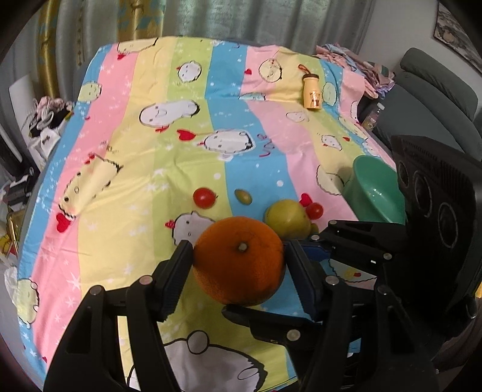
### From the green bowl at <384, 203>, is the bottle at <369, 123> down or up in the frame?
up

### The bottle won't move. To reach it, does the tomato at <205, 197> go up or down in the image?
up

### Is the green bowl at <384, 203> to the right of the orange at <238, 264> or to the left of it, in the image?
right

